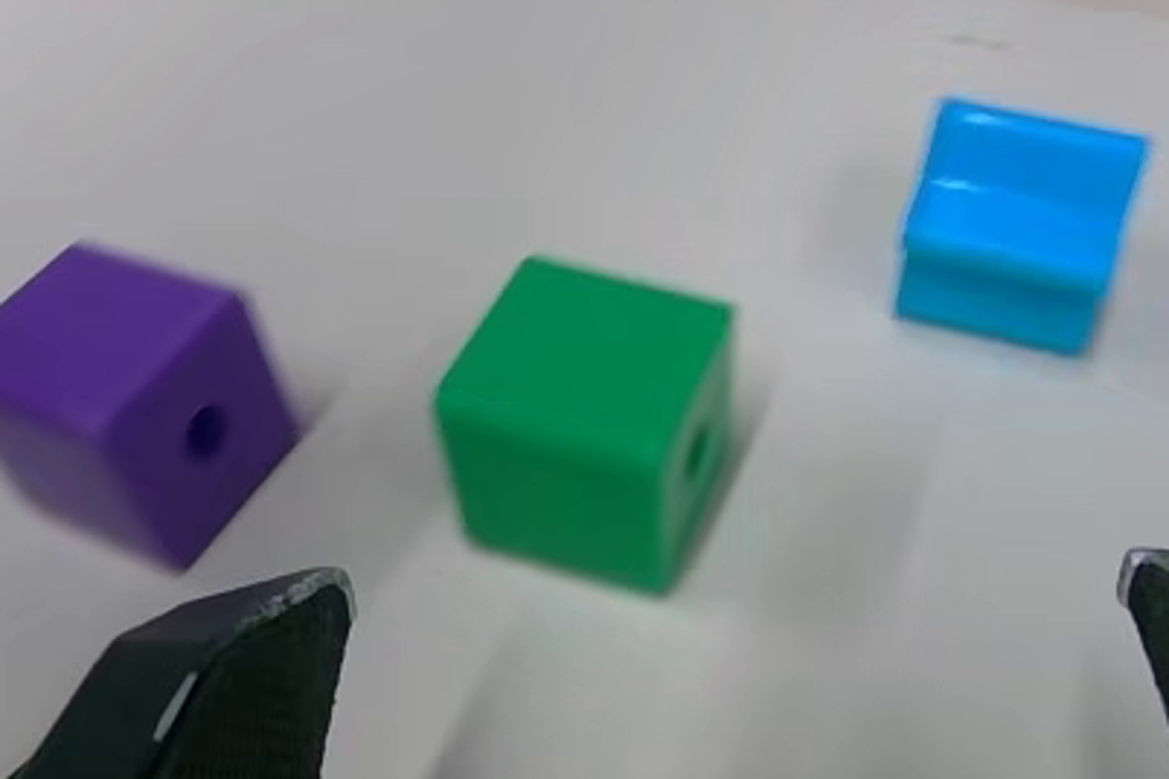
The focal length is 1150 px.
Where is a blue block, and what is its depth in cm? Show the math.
Location: (1025, 196)
Edge pixels: (993, 334), (1042, 118)
Size in the image = sqrt((1042 - 993)^2 + (334 - 118)^2) = 221 px
Actual size ≈ 3.0 cm
Depth = focal length * actual size / size in the image = 1150 * 3.0 / 221 = 15.6 cm
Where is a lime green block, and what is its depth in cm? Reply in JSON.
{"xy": [585, 399], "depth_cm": 12.8}
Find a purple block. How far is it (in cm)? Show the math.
Location: (120, 390)
Edge pixels: (32, 278), (232, 512)
Size in the image = sqrt((232 - 32)^2 + (512 - 278)^2) = 308 px
Actual size ≈ 3.8 cm
Depth = focal length * actual size / size in the image = 1150 * 3.8 / 308 = 14.2 cm
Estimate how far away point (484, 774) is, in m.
0.131
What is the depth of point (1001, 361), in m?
0.167
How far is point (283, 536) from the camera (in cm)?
15.5
